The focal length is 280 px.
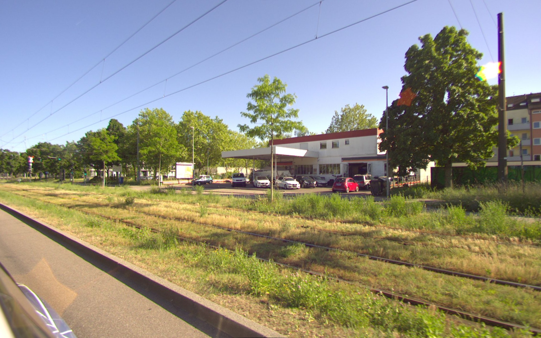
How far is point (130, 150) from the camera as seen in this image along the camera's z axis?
55727 mm

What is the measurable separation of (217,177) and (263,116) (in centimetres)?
4461

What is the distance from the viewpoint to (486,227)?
731 cm

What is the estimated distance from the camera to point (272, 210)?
1132 centimetres

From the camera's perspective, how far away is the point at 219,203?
13799 millimetres

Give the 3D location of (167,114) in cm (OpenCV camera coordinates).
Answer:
(-1986, -1038, 5639)

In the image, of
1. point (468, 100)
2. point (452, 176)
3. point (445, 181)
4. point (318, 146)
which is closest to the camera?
point (468, 100)

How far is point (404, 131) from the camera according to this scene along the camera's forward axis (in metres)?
20.5

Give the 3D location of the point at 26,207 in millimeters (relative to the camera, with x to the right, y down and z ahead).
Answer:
(-9453, 1502, 11084)

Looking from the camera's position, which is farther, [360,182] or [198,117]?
[198,117]

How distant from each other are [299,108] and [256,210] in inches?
207

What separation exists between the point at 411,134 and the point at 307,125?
11172 mm

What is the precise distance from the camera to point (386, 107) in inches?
1022

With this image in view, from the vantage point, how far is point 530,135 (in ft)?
158

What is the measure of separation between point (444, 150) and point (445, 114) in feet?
8.58

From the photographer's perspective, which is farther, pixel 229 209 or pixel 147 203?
pixel 147 203

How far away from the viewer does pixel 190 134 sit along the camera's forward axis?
52.0 meters

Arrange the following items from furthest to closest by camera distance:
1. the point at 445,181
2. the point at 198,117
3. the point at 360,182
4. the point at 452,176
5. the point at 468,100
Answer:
1. the point at 198,117
2. the point at 360,182
3. the point at 445,181
4. the point at 452,176
5. the point at 468,100

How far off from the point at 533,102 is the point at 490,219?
5923cm

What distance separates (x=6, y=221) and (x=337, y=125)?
71.6 m

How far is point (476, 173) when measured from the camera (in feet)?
76.0

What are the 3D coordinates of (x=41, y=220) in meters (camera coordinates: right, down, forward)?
(-6.24, 1.41, 7.81)

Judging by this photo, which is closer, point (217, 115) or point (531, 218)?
point (531, 218)
